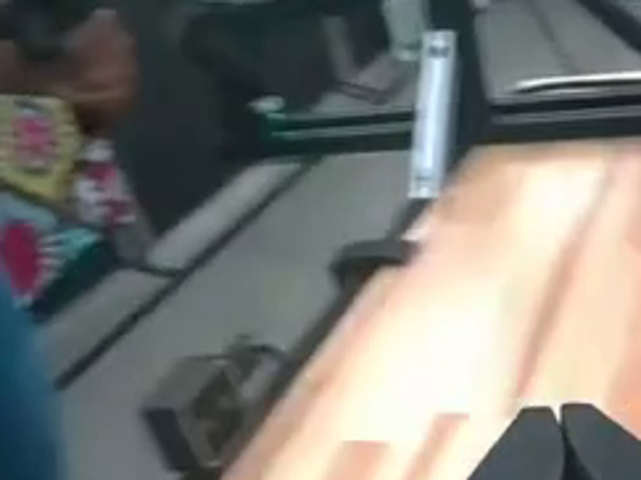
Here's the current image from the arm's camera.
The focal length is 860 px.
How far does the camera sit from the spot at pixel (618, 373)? roughly 17.1 inches
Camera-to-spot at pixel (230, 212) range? roughly 127.6 inches
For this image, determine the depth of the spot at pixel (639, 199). roughly 23.8 inches
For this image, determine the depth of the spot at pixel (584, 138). roughly 28.9 inches
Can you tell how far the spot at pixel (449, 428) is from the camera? roughly 17.1 inches
